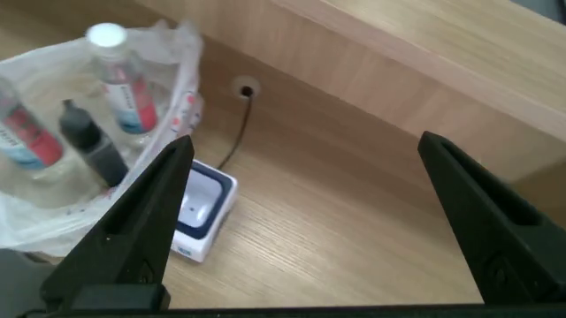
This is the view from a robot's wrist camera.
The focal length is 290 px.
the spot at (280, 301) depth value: 37.6cm
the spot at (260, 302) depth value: 37.3cm
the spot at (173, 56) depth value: 46.0cm
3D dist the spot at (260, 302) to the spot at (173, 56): 39.1cm
